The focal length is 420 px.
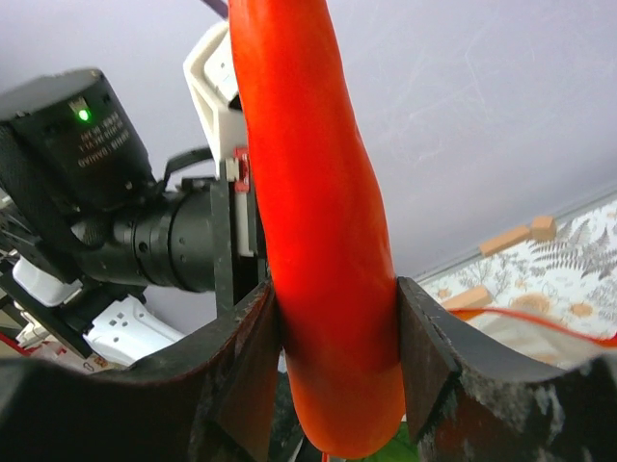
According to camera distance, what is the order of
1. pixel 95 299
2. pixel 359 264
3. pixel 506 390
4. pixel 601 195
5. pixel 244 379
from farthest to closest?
pixel 601 195, pixel 95 299, pixel 359 264, pixel 244 379, pixel 506 390

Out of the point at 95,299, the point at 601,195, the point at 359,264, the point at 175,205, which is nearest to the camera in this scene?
the point at 359,264

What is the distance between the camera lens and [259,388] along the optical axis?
0.354 feet

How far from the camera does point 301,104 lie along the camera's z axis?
106 millimetres

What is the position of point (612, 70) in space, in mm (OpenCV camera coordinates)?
(424, -224, 546)

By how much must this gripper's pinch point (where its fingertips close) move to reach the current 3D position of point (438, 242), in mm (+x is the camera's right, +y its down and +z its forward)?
(203, -2, 524)

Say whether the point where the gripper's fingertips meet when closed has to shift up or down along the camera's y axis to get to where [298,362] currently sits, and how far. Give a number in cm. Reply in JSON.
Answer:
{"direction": "down", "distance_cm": 2.2}

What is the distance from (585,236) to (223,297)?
0.517m

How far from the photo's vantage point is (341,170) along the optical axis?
0.365 ft

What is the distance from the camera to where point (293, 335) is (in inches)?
5.16

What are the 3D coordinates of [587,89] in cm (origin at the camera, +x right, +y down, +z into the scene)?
(39.5, -20.0, 55.8)

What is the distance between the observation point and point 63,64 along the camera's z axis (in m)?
0.548

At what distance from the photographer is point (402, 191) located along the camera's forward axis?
628 millimetres

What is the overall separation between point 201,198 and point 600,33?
1.939ft

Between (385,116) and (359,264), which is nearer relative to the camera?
(359,264)

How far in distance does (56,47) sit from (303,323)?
1.884ft

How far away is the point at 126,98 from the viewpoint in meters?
0.563

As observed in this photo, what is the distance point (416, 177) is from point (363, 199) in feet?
1.733

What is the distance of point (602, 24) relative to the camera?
519 millimetres

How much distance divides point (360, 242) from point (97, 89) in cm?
15.3

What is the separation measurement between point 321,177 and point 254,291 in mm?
42

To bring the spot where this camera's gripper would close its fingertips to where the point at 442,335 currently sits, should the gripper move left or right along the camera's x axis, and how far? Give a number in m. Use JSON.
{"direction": "right", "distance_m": 0.018}

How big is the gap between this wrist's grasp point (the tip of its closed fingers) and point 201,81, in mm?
115

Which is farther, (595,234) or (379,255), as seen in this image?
(595,234)

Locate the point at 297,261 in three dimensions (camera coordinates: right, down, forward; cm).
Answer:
(-0.3, 0.9, 12.0)

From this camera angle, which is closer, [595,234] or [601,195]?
[595,234]

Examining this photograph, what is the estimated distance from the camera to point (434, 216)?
65.0 cm
